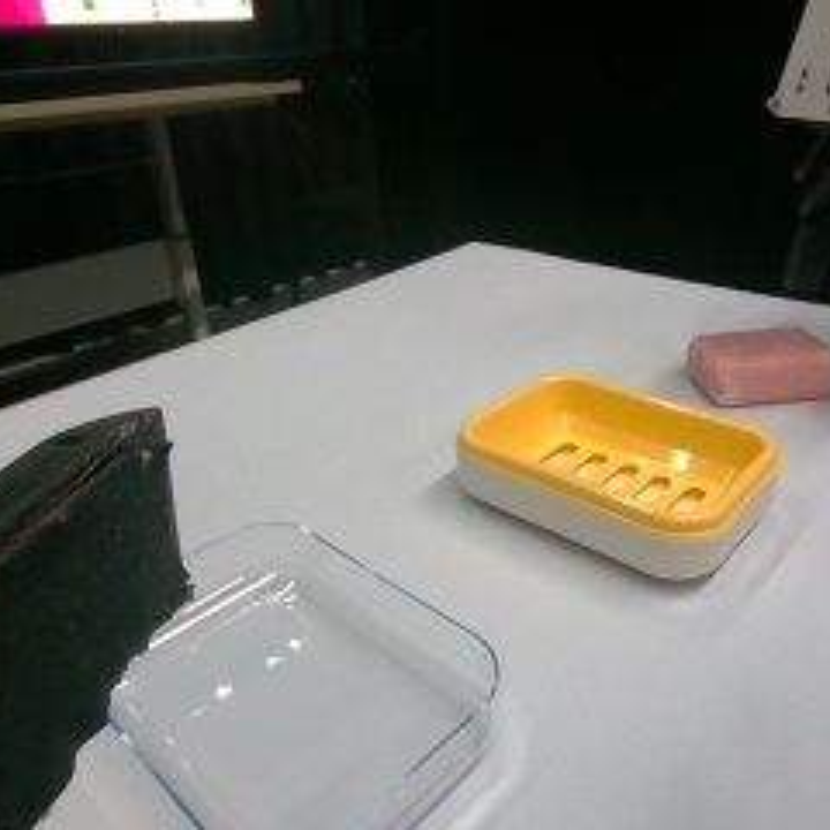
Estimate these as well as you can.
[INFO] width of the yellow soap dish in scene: 0.13 metres
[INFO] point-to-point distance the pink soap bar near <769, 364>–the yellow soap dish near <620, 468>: 0.13 metres
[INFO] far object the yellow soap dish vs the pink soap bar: the pink soap bar
